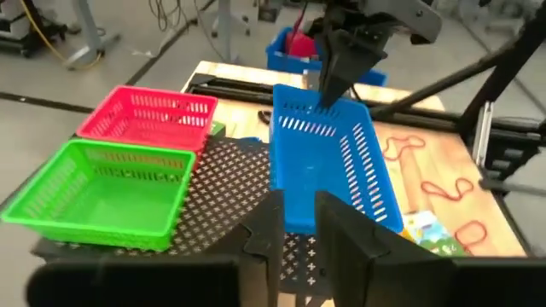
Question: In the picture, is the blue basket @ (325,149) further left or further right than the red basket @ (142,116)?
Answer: right

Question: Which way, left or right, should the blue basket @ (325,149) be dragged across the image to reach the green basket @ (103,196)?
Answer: left

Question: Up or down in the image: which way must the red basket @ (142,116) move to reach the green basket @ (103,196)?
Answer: down

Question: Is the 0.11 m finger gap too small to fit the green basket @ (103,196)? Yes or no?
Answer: yes

